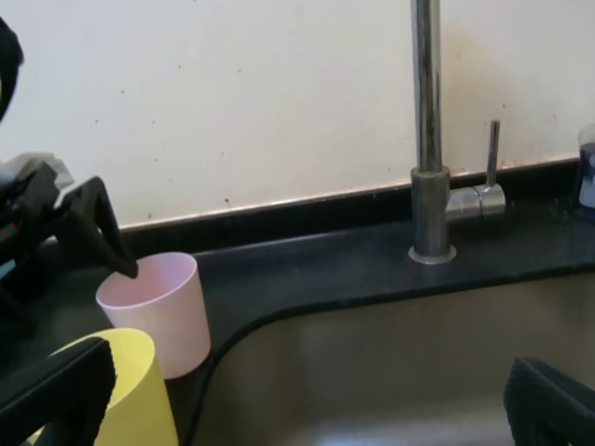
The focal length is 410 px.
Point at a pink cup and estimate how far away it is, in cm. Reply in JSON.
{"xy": [153, 302], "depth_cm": 29.3}
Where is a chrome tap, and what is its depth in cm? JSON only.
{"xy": [441, 206], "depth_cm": 39.3}
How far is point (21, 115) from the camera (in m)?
0.46
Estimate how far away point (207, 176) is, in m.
0.49
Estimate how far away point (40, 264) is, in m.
0.51
